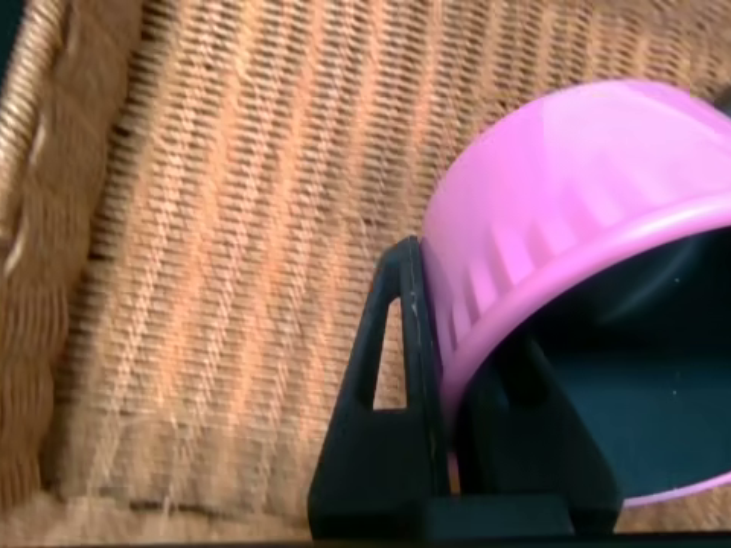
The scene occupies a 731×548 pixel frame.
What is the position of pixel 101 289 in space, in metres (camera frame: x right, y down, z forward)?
(-0.110, 0.007, 0.209)

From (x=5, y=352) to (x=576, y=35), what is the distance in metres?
0.293

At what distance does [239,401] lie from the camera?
0.215 metres

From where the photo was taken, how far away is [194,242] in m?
0.217

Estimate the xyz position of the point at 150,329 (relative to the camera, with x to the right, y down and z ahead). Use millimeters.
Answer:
(-91, 23, 212)

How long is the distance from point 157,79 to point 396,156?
0.112 metres

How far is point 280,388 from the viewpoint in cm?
21.8

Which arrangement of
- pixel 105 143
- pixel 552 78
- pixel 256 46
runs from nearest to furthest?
pixel 105 143 < pixel 256 46 < pixel 552 78

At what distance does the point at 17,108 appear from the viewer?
151 millimetres

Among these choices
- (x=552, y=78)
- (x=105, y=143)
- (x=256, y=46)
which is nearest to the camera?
(x=105, y=143)

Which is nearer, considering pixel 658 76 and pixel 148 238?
pixel 148 238

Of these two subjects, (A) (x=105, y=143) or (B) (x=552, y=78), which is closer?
(A) (x=105, y=143)

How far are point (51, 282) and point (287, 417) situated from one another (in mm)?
106

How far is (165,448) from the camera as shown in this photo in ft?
0.682

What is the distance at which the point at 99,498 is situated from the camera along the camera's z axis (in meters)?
0.202

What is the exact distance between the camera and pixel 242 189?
8.80 inches

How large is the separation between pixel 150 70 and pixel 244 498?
0.190 m

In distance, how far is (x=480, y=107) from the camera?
0.806 feet

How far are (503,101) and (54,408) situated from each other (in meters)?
0.247

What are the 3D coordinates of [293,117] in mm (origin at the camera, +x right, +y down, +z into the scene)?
(-33, -72, 229)

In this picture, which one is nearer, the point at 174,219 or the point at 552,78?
the point at 174,219

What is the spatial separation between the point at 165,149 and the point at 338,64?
0.089 m

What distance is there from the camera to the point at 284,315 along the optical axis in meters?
0.221
